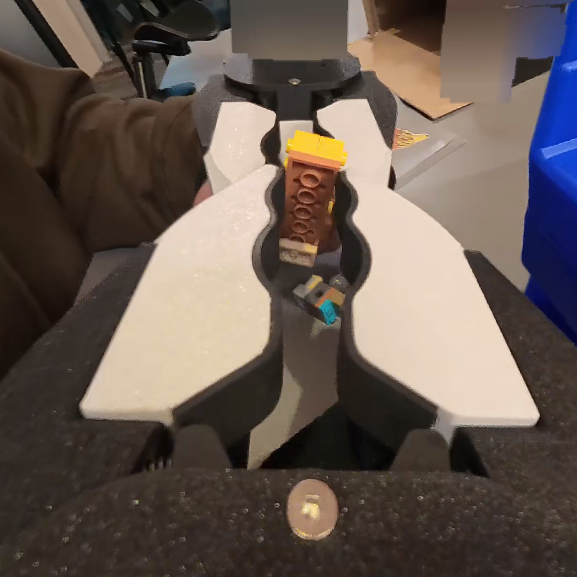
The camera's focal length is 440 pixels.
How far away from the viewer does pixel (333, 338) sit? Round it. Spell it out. twenty-seven centimetres
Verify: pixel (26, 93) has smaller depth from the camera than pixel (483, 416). no
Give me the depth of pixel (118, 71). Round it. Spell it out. three hundred fifty-eight centimetres
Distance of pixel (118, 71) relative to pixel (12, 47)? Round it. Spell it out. three hundred thirty-six centimetres
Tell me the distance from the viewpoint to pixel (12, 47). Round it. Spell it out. seventy-two centimetres
